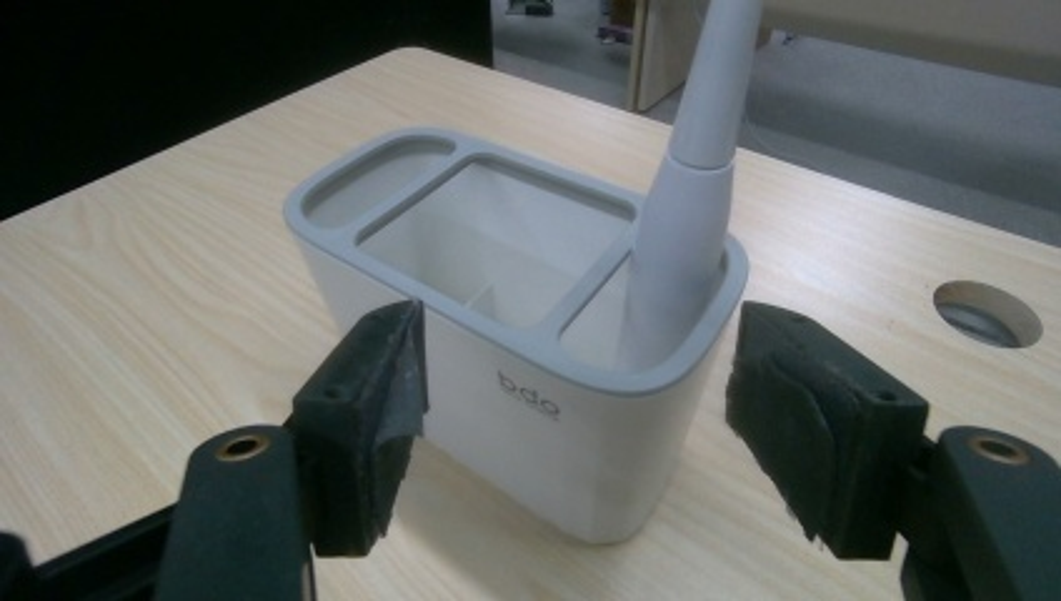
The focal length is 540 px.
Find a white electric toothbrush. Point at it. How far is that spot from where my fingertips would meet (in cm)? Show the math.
Where the fingertips would meet: at (572, 342), depth ≈ 11.2 cm
White electric toothbrush: at (676, 256), depth ≈ 14.5 cm
Ahead = object depth − fingertip depth = 14.5 − 11.2 = 3.3 cm
Right of the fingertips ≈ 3.1 cm
Down from the fingertips ≈ -2.0 cm
Total distance = √(ahead² + right² + down²) = √(3.3² + 3.1² + (-2.0)²) = 4.9 cm
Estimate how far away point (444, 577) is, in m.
0.210
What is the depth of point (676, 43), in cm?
163.1
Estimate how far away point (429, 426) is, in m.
0.231
